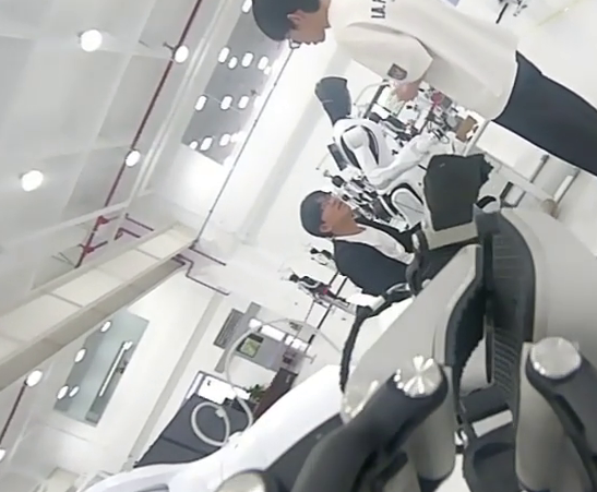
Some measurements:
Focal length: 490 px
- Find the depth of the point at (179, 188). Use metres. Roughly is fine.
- About 7.35 metres
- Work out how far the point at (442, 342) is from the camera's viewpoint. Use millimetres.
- About 91 millimetres
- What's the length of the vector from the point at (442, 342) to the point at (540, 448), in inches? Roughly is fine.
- About 1 inch
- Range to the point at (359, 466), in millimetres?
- About 73 millimetres
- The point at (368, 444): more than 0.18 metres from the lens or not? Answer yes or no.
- No
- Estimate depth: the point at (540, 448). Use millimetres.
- About 76 millimetres
